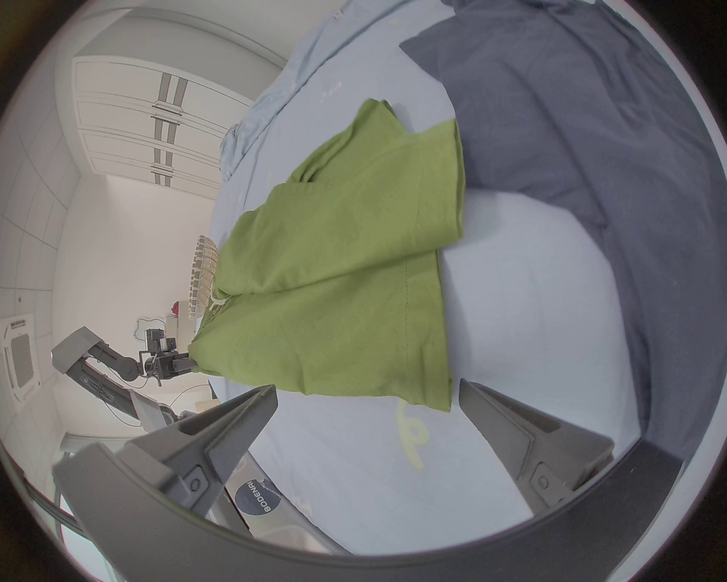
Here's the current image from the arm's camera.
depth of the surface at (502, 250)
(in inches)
~4 inches
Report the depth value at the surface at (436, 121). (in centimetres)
~12 centimetres
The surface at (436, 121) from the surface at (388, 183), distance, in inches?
~3 inches
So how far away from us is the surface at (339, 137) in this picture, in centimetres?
~18 centimetres
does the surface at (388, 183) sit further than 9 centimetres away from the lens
yes
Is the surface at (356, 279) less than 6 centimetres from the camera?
no
